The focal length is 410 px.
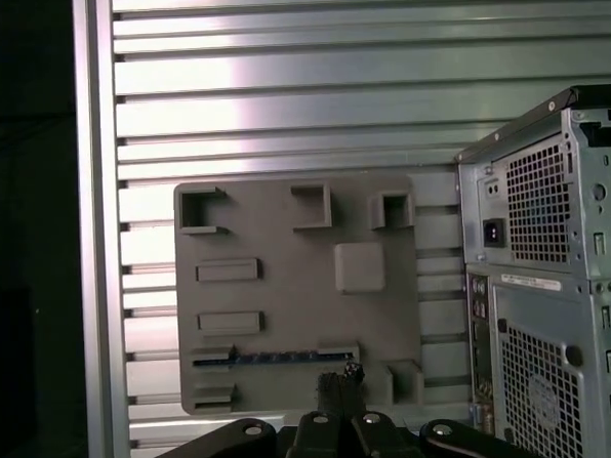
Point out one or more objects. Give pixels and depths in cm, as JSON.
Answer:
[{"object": "grey tray", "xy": [293, 298], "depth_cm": 36.6}]

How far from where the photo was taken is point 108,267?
0.375 meters

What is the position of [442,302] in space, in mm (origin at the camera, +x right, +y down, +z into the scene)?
(127, 68, 373)

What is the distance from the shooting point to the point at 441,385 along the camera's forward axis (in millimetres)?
370

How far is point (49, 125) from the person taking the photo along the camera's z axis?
1193mm

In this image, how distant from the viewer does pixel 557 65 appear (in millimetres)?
382

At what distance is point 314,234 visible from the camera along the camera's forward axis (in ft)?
1.208

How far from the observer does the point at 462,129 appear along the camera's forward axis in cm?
37.8

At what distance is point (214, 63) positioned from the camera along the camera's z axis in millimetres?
382

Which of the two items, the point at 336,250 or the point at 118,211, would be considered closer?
the point at 336,250

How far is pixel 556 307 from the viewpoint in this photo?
0.232 metres

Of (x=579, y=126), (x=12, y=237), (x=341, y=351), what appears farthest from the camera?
(x=12, y=237)

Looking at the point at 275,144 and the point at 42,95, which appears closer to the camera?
the point at 275,144

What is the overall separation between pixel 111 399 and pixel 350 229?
0.269 metres

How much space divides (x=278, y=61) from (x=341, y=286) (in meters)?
0.247

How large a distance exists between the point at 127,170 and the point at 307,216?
6.80 inches

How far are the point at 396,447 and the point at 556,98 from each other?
0.212 metres

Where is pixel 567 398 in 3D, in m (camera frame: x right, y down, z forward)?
(0.151, 0.097, 0.228)
